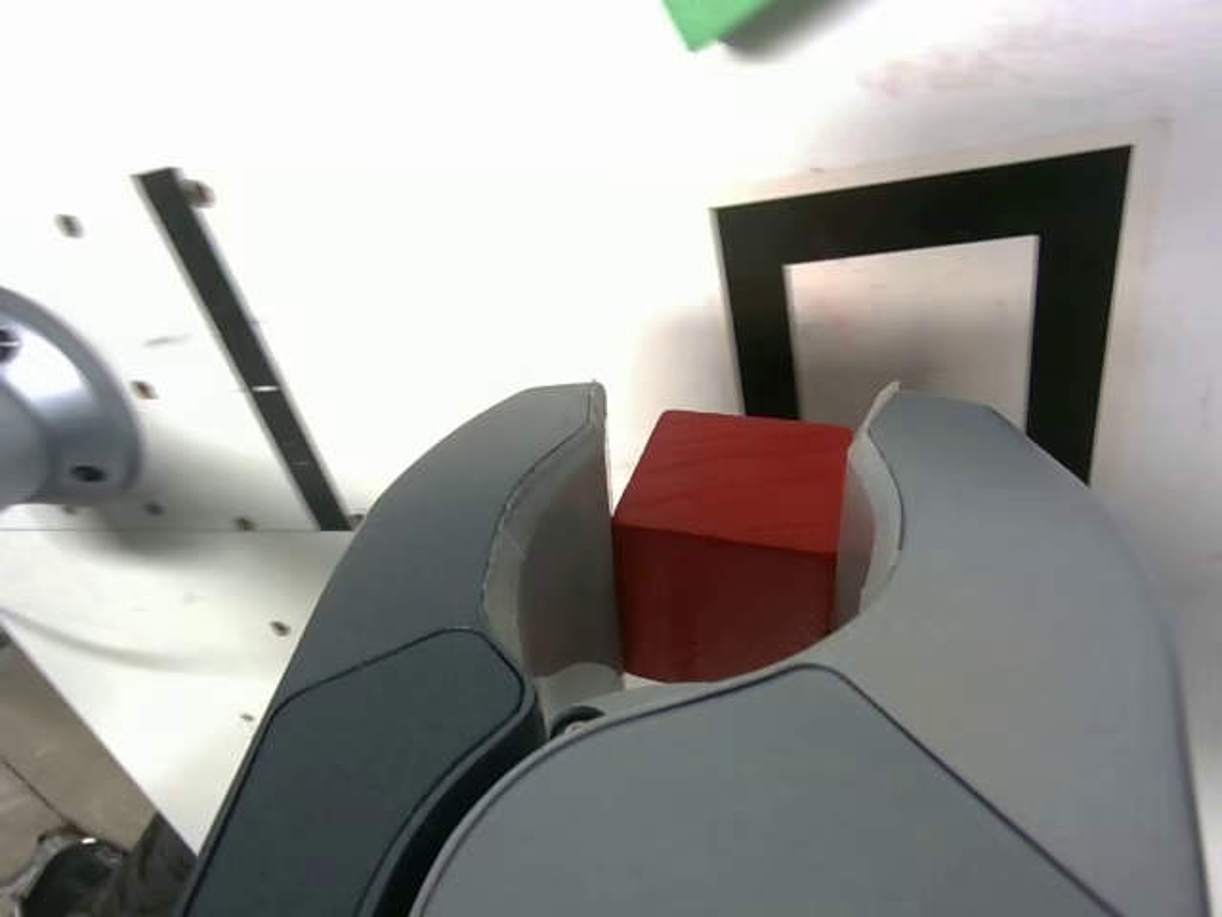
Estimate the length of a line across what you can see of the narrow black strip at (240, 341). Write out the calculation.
Real span ≈ 14.8 cm
Edges: (155, 173), (337, 531)
Apparent span = √((337 − 155)² + (531 − 173)²) = 402 px
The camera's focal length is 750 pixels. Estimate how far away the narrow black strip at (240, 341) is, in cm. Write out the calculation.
Distance = focal length × real span / apparent span = 750 × 14.8 / 402 = 27.6 cm
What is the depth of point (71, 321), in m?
0.29
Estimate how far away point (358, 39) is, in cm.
20.3
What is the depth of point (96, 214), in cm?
26.1
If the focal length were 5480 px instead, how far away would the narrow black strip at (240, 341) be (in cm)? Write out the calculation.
Distance = focal length × real span / apparent span = 5480 × 14.8 / 402 = 201.8 cm
